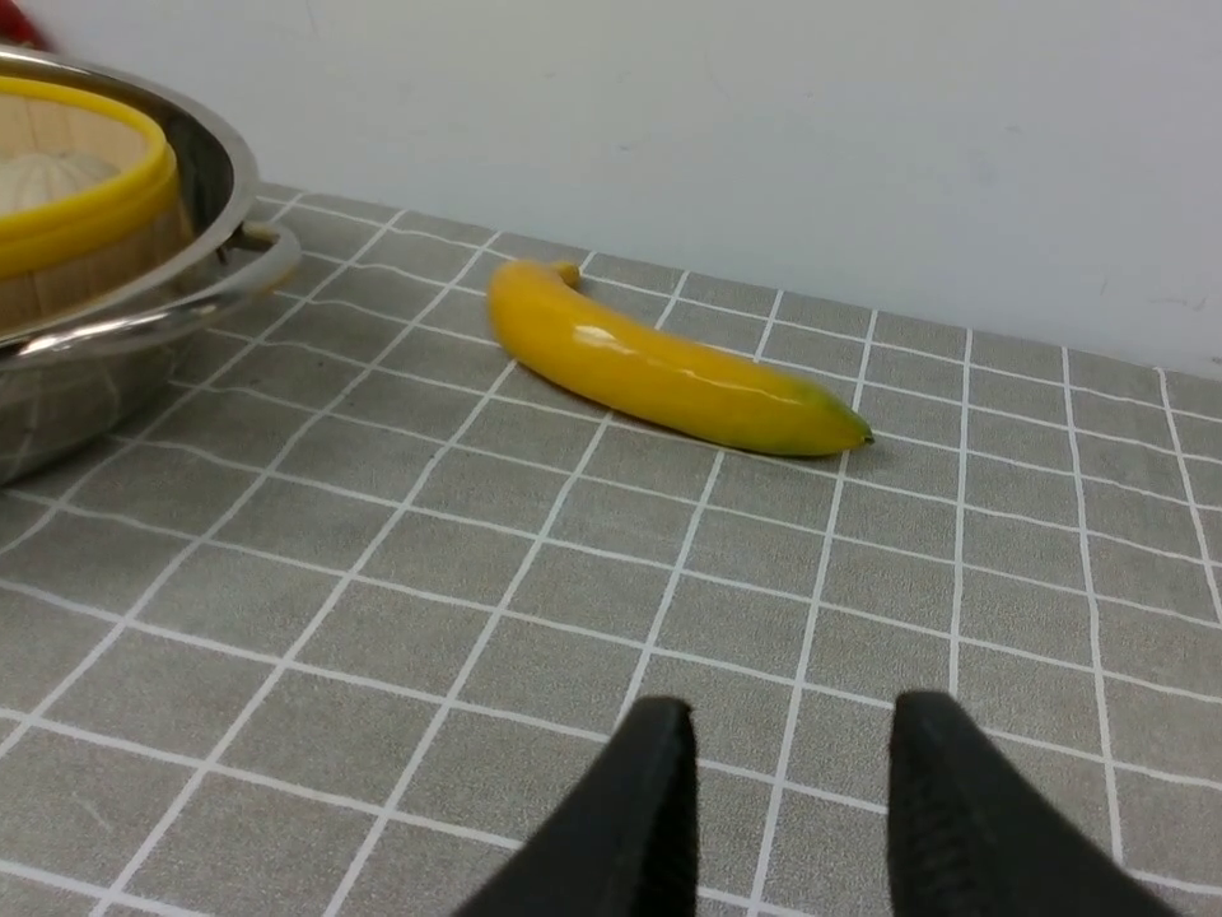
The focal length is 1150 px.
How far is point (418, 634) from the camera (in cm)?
36.2
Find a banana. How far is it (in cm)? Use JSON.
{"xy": [667, 380], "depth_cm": 46.1}
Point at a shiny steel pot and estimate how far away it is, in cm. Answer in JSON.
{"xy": [23, 392], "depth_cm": 34.8}
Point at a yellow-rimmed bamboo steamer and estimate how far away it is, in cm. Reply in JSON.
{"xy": [12, 269], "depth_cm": 34.1}
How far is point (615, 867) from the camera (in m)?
0.082
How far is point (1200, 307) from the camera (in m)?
0.582
